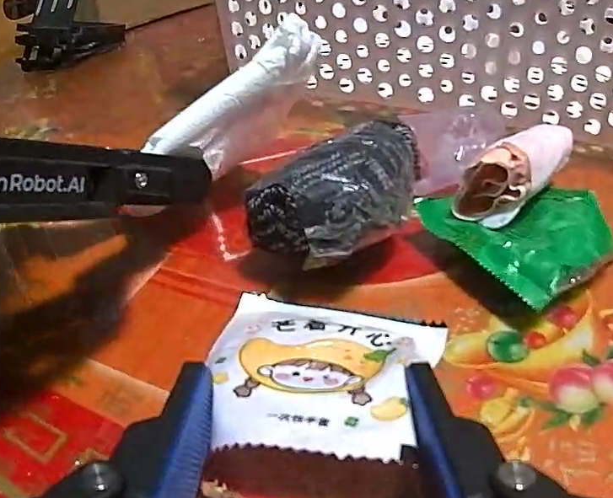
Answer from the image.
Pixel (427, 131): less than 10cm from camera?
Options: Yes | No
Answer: No
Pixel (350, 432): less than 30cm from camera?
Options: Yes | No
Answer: Yes
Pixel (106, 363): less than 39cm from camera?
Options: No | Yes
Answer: Yes
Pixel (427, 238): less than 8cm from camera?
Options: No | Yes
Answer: No
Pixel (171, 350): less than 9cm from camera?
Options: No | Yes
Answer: No
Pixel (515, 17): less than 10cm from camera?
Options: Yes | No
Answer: No
